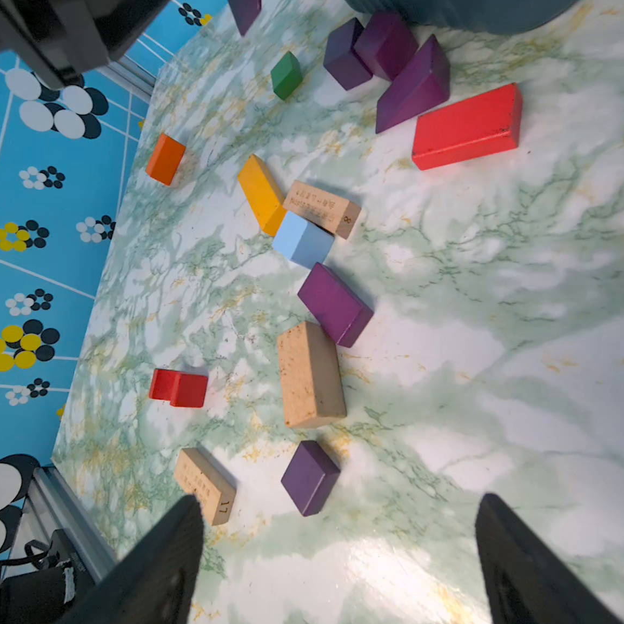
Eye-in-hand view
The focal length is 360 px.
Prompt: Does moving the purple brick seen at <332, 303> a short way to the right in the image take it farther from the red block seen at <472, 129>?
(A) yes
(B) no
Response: B

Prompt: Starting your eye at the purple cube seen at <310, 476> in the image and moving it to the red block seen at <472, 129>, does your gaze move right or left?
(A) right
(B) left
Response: A

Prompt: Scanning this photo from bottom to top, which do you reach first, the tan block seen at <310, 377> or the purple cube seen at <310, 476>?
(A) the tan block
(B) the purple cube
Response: B

